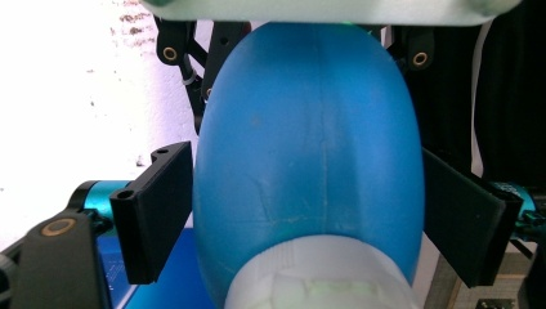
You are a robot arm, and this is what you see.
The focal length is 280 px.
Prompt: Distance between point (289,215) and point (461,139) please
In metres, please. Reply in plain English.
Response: Roughly 0.40 m.

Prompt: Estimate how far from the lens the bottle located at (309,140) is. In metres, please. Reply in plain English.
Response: The camera is 0.06 m from the bottle located at (309,140).

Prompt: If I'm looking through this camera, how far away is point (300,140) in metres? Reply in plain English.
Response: It's about 0.06 m away.

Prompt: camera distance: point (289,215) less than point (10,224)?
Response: yes

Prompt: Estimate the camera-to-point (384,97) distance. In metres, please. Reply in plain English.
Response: It's roughly 0.07 m from the lens.

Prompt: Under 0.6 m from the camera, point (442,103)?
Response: yes

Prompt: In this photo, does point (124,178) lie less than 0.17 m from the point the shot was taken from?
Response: no

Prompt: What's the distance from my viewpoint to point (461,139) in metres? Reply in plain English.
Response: 0.37 m from the camera.

